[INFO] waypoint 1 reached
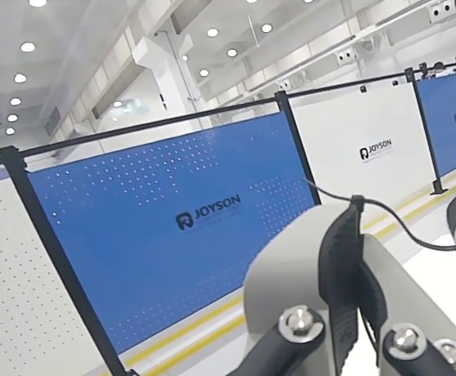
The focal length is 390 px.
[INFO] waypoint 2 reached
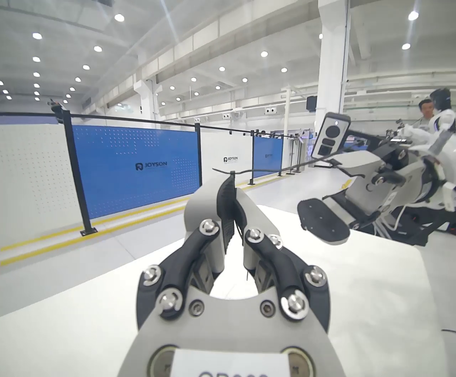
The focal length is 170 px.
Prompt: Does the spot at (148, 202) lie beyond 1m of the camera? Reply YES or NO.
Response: YES.

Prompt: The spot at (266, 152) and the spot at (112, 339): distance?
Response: 4.01m.

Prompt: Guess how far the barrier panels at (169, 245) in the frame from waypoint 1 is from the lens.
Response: 2.27m.

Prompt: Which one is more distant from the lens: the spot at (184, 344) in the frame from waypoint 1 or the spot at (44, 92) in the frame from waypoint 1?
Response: The spot at (44, 92) in the frame from waypoint 1.

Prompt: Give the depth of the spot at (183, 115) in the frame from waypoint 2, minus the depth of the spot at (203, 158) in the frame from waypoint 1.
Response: 3.29m.

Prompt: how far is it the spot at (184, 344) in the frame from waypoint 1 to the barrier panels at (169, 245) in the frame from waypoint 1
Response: 0.54m.

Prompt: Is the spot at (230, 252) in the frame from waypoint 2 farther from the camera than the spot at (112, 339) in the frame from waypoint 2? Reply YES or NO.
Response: YES.

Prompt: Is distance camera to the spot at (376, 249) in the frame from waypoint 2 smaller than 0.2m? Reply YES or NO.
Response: NO.

